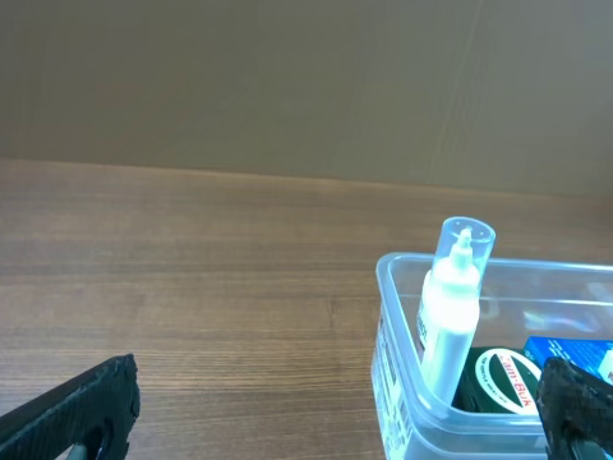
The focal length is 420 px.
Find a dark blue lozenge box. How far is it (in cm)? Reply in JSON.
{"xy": [582, 352], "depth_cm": 31.9}
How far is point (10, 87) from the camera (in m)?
0.508
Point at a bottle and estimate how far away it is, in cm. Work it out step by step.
Position in the image: (448, 306)
Edges: (420, 303), (479, 315)
Size in pixels = √((479 - 420)² + (315 - 303)²) = 60 px
Physical size ≈ 3.4 cm
Depth = focal length × physical size / size in pixels = 420 × 3.4 / 60 = 23.8 cm
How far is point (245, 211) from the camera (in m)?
0.512
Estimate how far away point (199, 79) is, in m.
0.533
